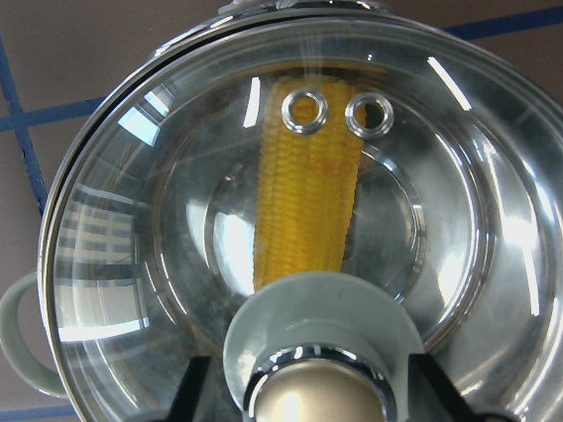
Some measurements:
The spot at (131, 129) sits 19.0 cm from the camera.
The spot at (50, 419) sits 39.1 cm from the camera.
The spot at (251, 188) sits 26.2 cm from the camera.
The spot at (345, 390) sits 13.3 cm from the camera.
The spot at (474, 198) sits 24.1 cm from the camera.
The spot at (464, 198) sits 24.5 cm from the camera.
